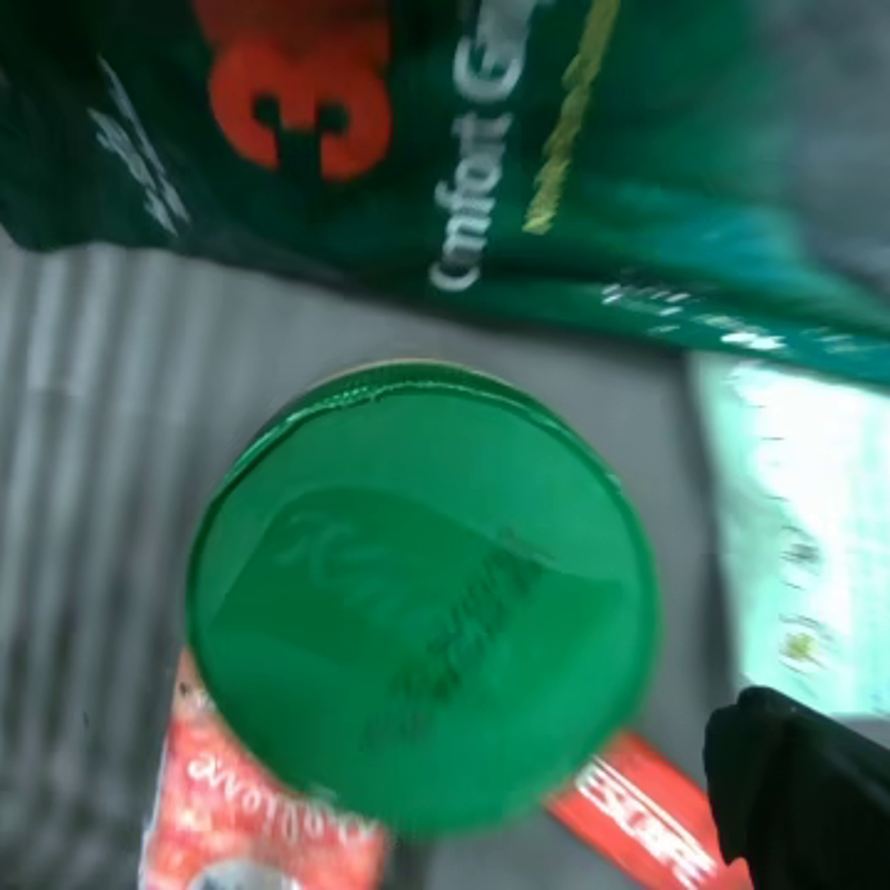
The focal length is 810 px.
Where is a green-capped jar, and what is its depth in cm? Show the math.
Pixel: (423, 609)
Opposite edges: (257, 436), (584, 763)
Apparent size = √((584 - 257)² + (763 - 436)²) = 462 px
Actual size ≈ 6.4 cm
Depth = focal length · actual size / apparent size = 810 · 6.4 / 462 = 11.2 cm
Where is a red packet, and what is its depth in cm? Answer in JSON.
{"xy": [631, 804], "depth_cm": 19.0}
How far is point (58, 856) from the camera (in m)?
0.210
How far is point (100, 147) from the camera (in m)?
0.152
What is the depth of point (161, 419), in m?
0.194
